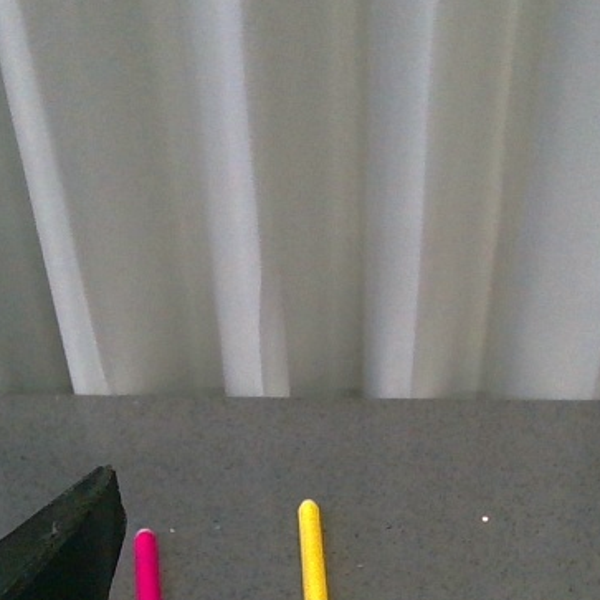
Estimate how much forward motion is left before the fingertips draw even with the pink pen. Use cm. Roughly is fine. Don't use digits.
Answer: twenty-six centimetres
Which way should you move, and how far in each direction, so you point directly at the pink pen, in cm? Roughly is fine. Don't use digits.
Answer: left by fourteen centimetres, down by twenty-nine centimetres
